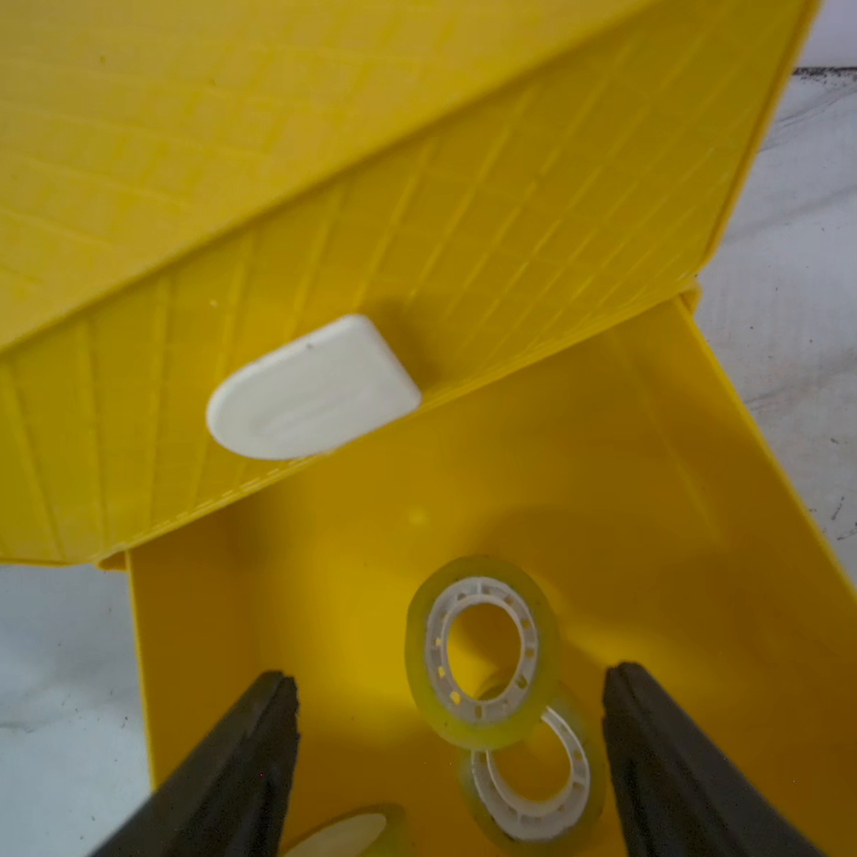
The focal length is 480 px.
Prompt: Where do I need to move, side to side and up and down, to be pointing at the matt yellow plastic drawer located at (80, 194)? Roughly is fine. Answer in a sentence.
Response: Centering the claw on the matt yellow plastic drawer located at (80, 194) means moving it 63 mm to the left and 83 mm up.

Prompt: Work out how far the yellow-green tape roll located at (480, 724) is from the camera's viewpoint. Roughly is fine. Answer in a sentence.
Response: The camera sees the yellow-green tape roll located at (480, 724) at a depth of 139 mm.

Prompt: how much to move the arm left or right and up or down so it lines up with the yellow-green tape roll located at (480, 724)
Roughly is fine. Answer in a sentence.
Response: The in-plane displacement between the gripper axis and the yellow-green tape roll located at (480, 724) amounts to 9 mm to the right and 48 mm down.

